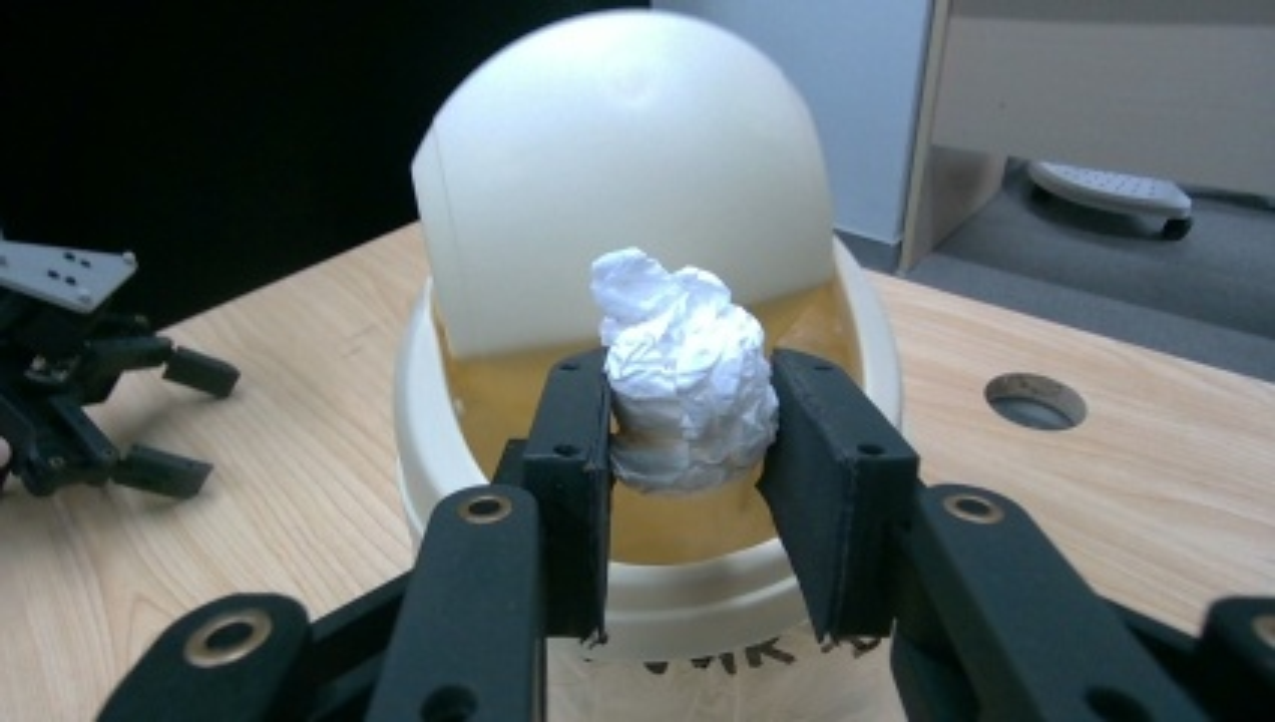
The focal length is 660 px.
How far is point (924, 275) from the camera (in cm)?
155.8
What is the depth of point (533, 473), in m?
0.072
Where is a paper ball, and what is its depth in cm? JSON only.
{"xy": [684, 368], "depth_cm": 8.5}
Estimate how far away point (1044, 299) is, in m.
1.424
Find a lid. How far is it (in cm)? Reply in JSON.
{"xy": [626, 166], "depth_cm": 12.8}
